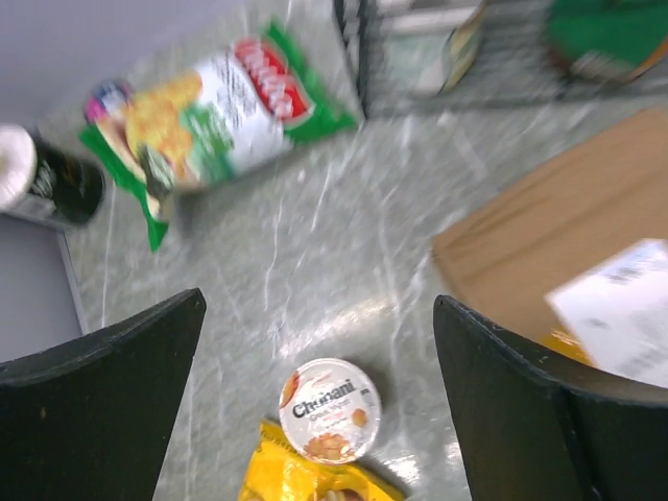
- For an arm entering from the left edge of the camera's view, which of the Chobani yogurt cup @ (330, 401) or the green packet @ (210, 125) is first in line?
- The green packet.
- Would the horizontal pixel coordinate of the centre be smaller than that of the green packet @ (210, 125)?
- No.
- If this photo were turned upside down, which would then appear higher in it: the Chobani yogurt cup or the green packet @ (210, 125)?
- The Chobani yogurt cup.
